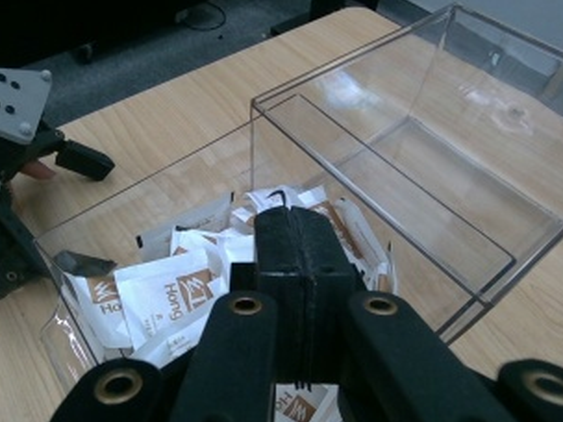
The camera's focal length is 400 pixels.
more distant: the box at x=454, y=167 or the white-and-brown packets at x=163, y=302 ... the box
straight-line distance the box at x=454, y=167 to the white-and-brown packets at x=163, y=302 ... 273 mm
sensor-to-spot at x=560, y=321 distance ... 277 mm
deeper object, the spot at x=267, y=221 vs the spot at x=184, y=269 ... the spot at x=184, y=269
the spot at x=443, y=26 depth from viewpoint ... 310 mm
